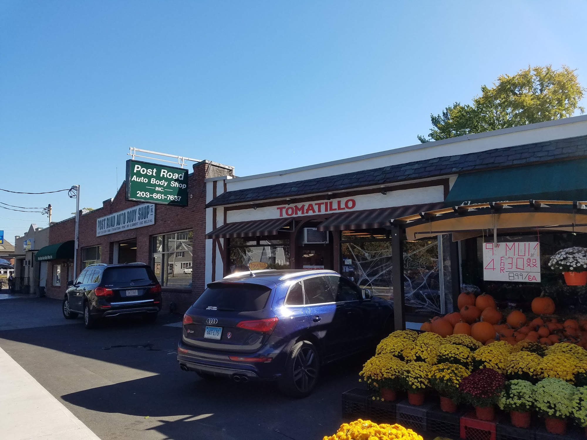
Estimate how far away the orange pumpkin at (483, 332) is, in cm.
569.5
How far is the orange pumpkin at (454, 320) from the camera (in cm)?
622.3
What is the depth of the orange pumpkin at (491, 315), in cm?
605.5
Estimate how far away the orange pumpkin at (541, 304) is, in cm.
609.0
